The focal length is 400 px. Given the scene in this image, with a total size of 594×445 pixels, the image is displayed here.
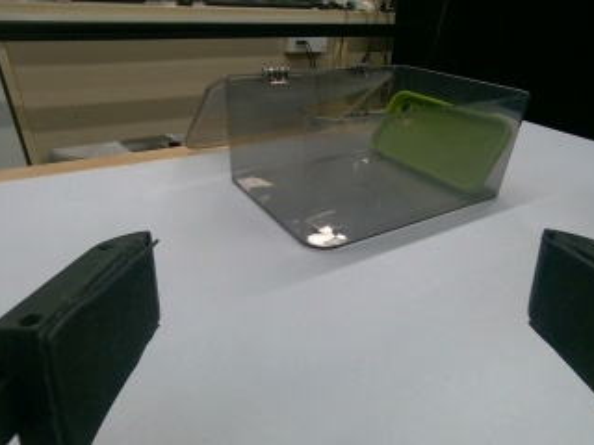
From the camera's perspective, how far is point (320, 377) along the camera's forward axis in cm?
19.8

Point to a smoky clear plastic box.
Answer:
(314, 199)

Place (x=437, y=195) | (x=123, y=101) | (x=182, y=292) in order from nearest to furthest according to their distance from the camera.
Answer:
(x=182, y=292)
(x=437, y=195)
(x=123, y=101)

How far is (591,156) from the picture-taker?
20.00 inches

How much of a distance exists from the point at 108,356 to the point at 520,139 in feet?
2.031

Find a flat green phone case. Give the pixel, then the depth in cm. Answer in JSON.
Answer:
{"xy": [442, 141], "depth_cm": 30.9}

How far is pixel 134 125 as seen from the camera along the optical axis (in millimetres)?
1366

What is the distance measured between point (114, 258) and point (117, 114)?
1.408 m

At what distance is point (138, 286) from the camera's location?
8.3cm

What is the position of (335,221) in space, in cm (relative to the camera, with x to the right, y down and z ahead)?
(2.7, -0.1, 28.9)

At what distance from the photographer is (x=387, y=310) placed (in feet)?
0.793

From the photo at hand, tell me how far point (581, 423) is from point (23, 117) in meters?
1.435

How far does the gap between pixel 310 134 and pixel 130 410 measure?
17.9 centimetres

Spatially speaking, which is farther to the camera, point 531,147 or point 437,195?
point 531,147

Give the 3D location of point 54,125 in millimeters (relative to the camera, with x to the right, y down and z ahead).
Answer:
(-751, -302, 1246)

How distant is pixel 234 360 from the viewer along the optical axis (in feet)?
0.673

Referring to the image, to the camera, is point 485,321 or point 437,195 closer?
point 485,321

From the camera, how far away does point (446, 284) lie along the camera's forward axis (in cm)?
26.7

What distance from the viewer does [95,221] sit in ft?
1.056
